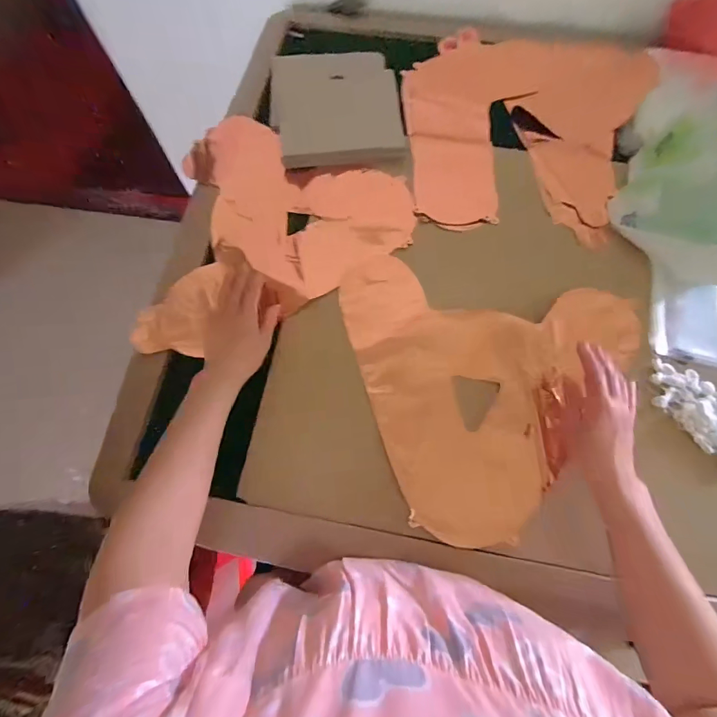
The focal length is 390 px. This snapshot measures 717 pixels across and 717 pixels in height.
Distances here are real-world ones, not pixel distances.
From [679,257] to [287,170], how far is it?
1.943 ft

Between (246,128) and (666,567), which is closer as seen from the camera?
(666,567)

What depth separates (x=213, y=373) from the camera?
1.493 ft

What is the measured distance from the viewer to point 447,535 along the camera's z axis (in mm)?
455

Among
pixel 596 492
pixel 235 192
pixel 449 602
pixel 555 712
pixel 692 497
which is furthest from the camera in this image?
pixel 235 192

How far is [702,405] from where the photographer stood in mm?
477

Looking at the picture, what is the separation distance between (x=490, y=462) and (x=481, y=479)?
0.074 feet

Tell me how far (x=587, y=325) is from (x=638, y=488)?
222 mm

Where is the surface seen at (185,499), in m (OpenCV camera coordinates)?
(-0.177, 0.144, 0.399)

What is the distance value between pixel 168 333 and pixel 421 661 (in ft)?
1.607

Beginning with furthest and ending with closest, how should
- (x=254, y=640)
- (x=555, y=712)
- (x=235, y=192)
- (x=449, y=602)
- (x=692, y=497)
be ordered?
(x=235, y=192)
(x=692, y=497)
(x=449, y=602)
(x=254, y=640)
(x=555, y=712)

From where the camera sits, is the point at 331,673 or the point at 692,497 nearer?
the point at 331,673

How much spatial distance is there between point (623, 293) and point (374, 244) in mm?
351

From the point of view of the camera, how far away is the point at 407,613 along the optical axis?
31.7cm

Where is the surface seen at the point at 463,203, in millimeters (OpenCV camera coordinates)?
(161, -237, 595)

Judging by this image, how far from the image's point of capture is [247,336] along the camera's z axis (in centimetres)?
47.6

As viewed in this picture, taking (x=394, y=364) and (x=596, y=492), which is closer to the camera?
(x=596, y=492)

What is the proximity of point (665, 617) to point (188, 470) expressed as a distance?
47.5 cm

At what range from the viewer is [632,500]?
0.381m

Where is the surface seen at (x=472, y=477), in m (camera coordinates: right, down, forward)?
(0.139, 0.145, 0.473)

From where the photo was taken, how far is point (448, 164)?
62.1 cm

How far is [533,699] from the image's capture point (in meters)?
0.246

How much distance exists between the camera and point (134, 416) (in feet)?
1.602
